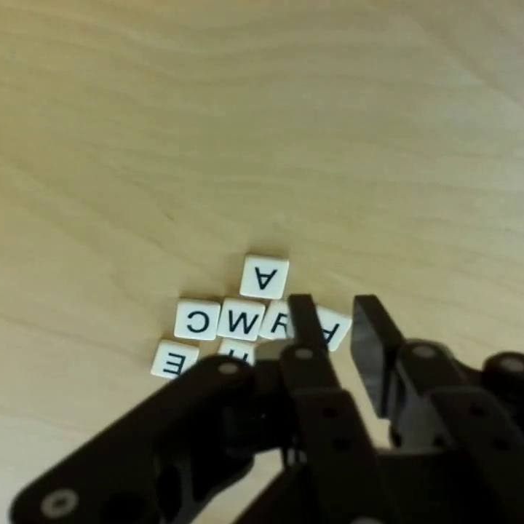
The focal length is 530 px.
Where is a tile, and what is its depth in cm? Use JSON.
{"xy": [264, 270], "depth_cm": 22.6}
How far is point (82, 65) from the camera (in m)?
0.189
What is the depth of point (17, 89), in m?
0.191
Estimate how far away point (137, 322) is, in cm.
23.8
